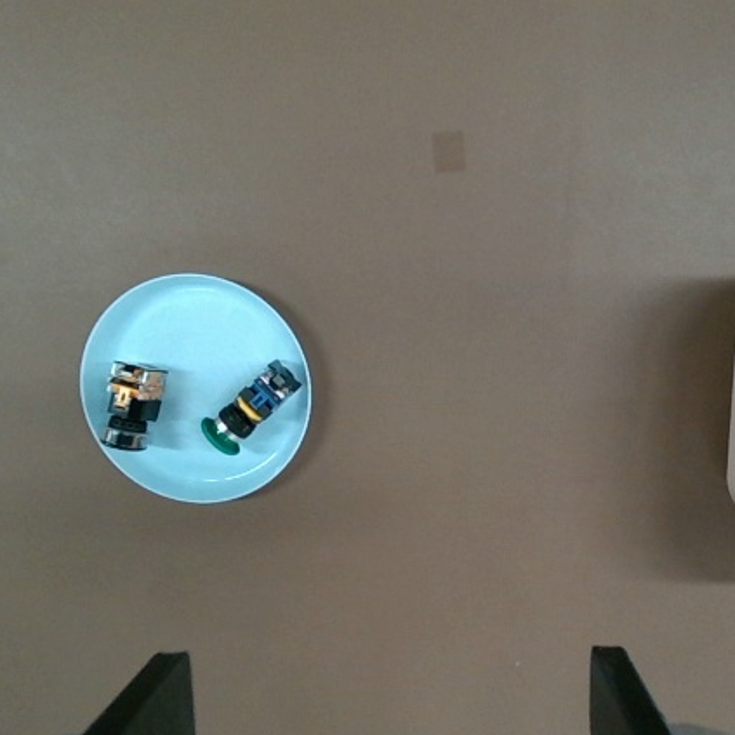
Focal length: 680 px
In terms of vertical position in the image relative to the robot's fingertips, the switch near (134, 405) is further up.
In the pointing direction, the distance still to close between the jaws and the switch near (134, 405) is 357 mm.
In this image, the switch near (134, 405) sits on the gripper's left.
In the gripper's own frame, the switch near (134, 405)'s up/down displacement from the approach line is 32 mm up.
